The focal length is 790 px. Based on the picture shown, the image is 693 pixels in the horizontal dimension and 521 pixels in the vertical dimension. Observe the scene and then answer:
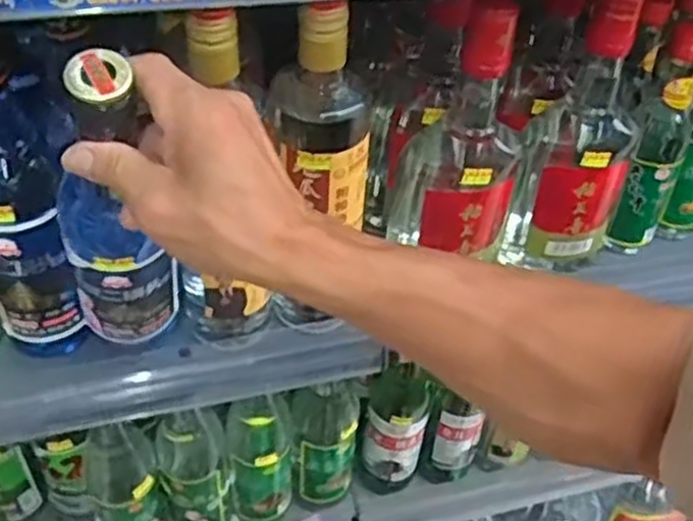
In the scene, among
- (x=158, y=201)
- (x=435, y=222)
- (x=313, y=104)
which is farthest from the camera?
(x=435, y=222)

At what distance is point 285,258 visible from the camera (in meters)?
0.36

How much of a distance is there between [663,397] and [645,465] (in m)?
0.04

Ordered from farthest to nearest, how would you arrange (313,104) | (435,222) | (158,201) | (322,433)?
(322,433) → (435,222) → (313,104) → (158,201)

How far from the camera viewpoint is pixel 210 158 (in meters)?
0.35

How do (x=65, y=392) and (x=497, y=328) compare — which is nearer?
(x=497, y=328)

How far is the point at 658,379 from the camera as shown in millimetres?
359

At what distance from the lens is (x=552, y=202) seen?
2.001 feet

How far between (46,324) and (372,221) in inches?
10.95

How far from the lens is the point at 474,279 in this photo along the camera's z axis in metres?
0.38

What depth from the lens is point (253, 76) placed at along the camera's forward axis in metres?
0.53

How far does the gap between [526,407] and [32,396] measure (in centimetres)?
38.2

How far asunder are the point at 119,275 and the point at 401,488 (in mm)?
537

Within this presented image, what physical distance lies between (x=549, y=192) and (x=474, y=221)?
0.231 feet

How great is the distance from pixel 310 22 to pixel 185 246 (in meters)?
0.17

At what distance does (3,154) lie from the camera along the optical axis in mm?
477

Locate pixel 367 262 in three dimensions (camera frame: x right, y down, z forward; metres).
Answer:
(0.010, 0.000, 0.366)

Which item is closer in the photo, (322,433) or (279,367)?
(279,367)

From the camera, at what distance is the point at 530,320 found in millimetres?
368

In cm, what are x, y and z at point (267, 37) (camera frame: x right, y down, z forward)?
(-5.3, -15.1, 52.4)

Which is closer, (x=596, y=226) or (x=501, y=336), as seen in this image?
(x=501, y=336)

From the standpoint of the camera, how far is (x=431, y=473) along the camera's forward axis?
2.949 feet

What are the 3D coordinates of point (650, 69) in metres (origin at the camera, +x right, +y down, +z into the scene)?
(0.255, -0.160, 0.642)
